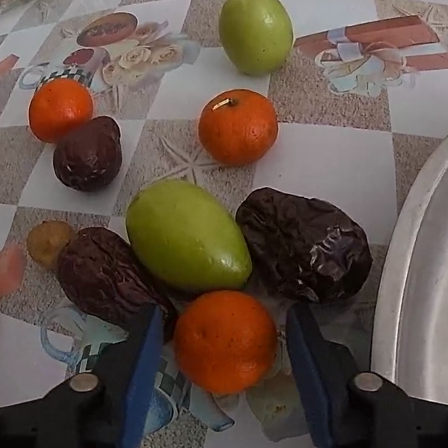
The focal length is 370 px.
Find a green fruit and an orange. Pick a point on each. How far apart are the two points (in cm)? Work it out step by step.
Green fruit: at (184, 235), depth ≈ 13.0 cm
Orange: at (224, 338), depth ≈ 11.2 cm
Gap in the image plane ≈ 3.5 cm
Depth gap = 13.0 - 11.2 = 1.8 cm
Distance = sqrt(gap in the image plane^2 + depth gap^2) = sqrt(3.5^2 + 1.8^2) = 3.9 cm
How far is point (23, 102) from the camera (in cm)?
23.8
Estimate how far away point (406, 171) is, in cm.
15.8
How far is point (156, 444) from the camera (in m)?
0.125
